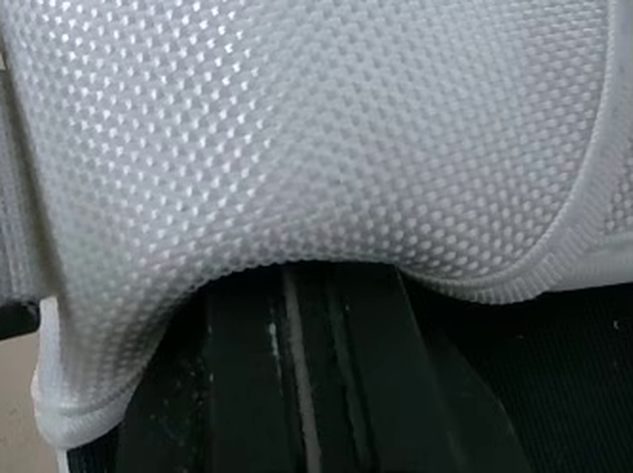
Please tell me the depth of point [291, 464] as seen from the camera. Tell me briefly.
Looks like 57 mm.
Range to point [134, 196]? Answer in a sentence.
The camera is 67 mm from point [134, 196].
Let me know the depth of point [183, 200]. Answer in a sentence.
I'd say 65 mm.
